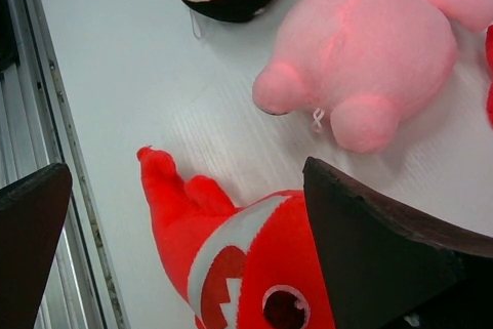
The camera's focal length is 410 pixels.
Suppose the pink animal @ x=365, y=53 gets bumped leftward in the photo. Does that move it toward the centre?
Yes
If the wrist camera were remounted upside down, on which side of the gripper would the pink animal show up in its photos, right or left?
Left
